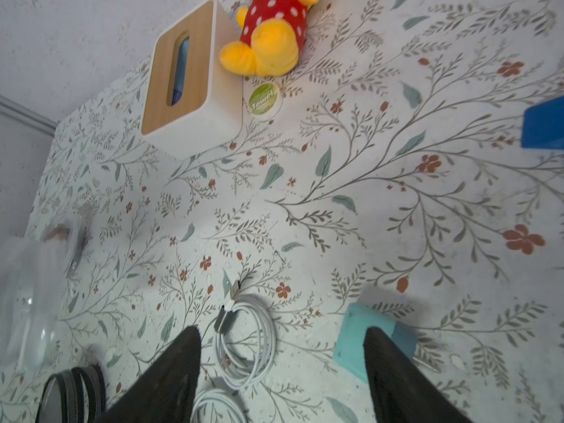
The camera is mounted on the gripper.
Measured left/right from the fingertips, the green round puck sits 2.6 cm left.
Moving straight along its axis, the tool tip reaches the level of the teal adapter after 4.5 cm.
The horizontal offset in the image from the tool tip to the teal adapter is 4.8 cm right.
